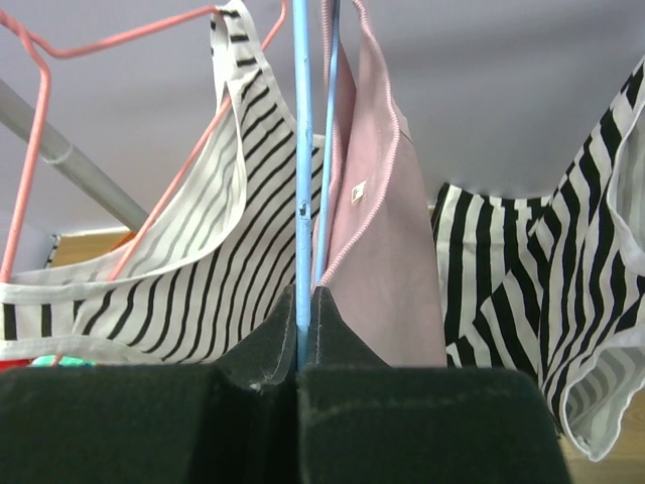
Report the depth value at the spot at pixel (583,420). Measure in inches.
10.3 inches or so.
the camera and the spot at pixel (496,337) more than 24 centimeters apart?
Yes.
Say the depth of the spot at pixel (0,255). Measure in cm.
The depth is 71.4 centimeters.
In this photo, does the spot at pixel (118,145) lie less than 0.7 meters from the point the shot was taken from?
Yes.
